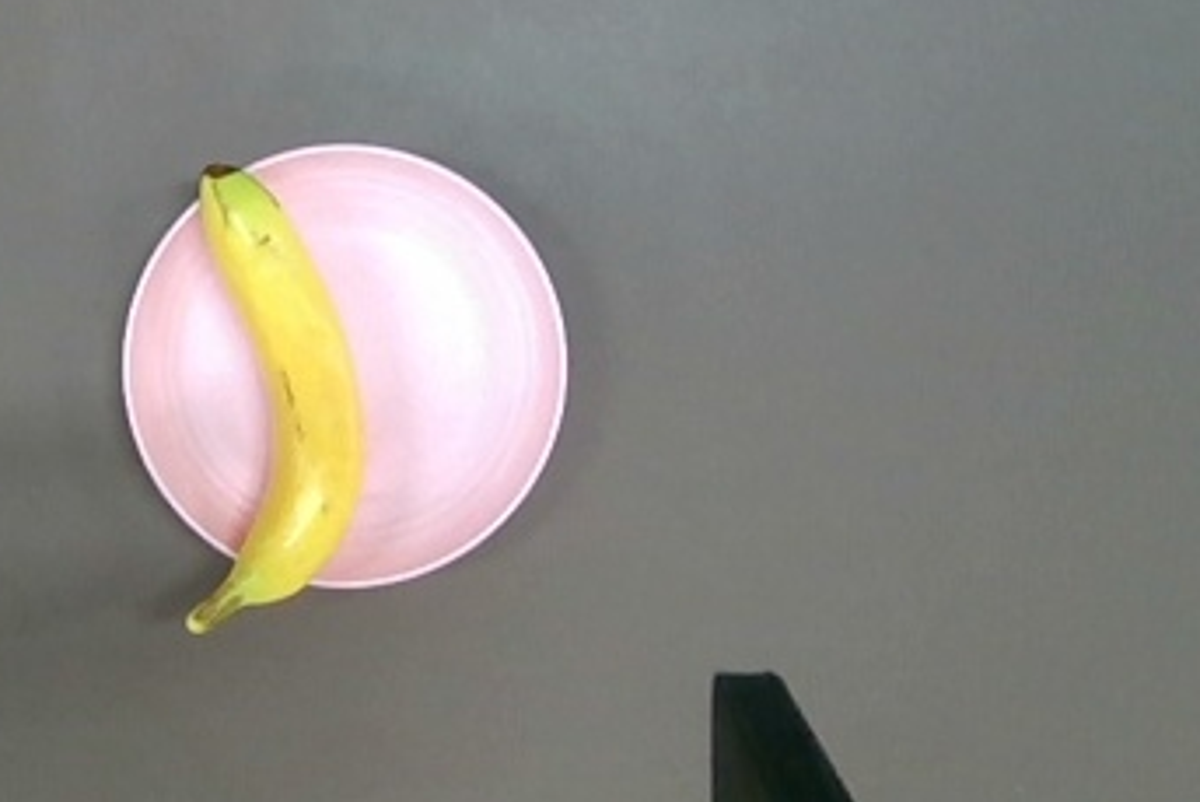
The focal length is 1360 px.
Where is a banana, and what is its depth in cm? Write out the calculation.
Location: (306, 362)
Endpoints: (273, 599), (285, 211)
Size in pixels = √((285 - 273)² + (599 - 211)²) = 388 px
True size ≈ 17.1 cm
Depth = focal length × true size / size in pixels = 1360 × 17.1 / 388 = 59.9 cm
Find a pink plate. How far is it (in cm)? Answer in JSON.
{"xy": [446, 292], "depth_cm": 62.0}
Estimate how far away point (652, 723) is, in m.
0.63
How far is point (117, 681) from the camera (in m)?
0.63
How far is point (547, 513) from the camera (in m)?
0.63
